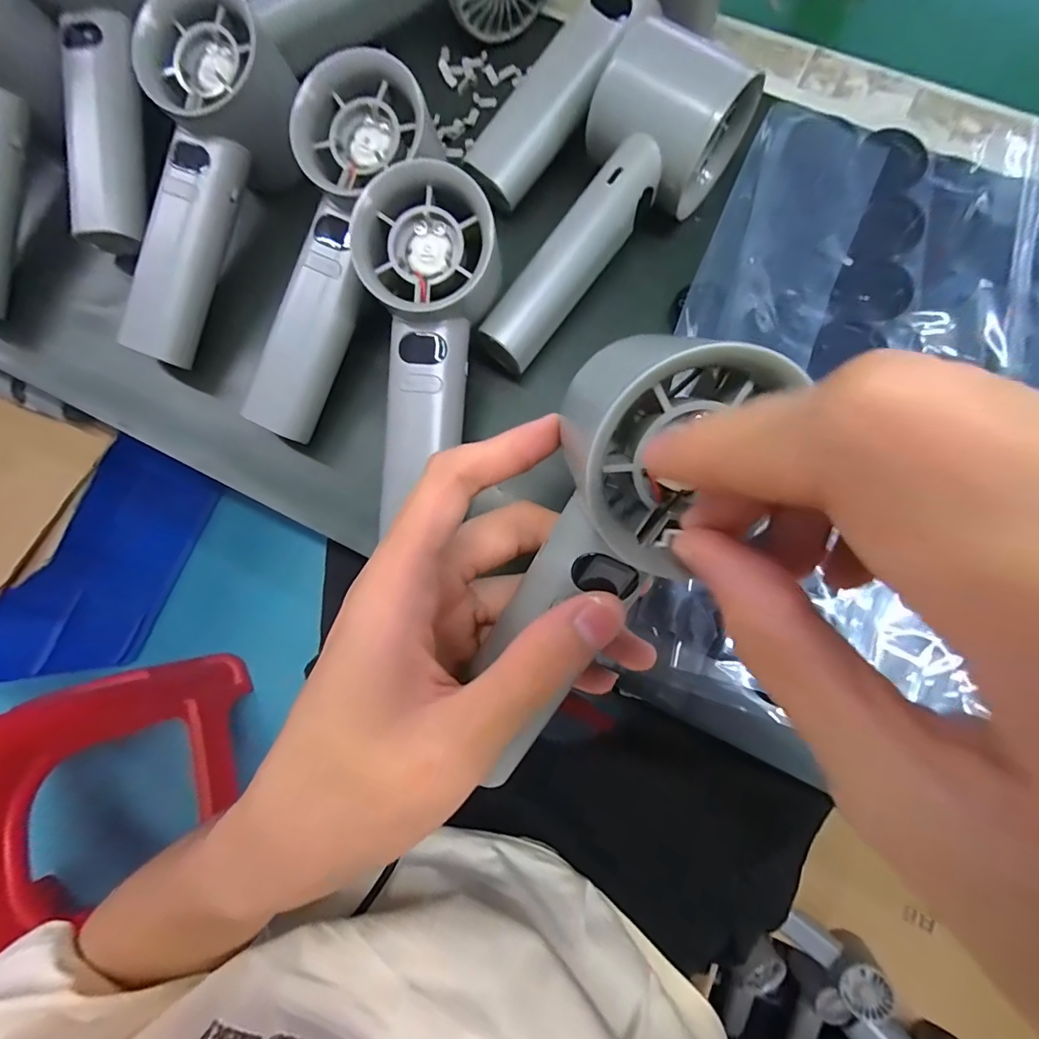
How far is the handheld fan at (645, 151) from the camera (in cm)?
22.2
